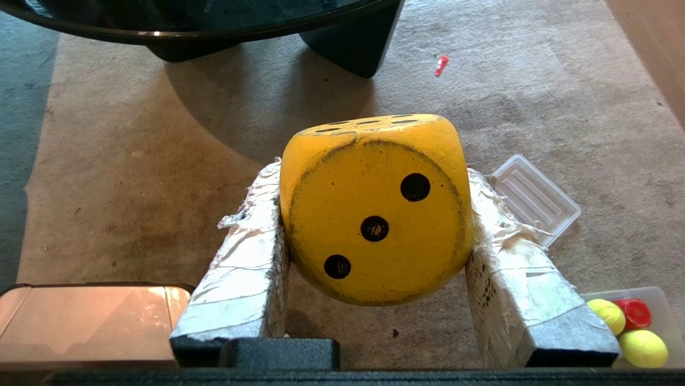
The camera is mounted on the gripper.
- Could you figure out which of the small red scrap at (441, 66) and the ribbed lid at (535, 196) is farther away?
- The small red scrap.
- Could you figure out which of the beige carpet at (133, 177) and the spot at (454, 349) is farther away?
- The beige carpet at (133, 177).
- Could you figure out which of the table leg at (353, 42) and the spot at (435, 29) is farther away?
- The spot at (435, 29).
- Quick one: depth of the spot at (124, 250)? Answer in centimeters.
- Roughly 76.4 cm.
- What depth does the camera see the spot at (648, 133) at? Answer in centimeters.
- Roughly 77.3 cm.
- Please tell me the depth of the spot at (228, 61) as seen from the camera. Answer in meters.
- Roughly 0.950 m.
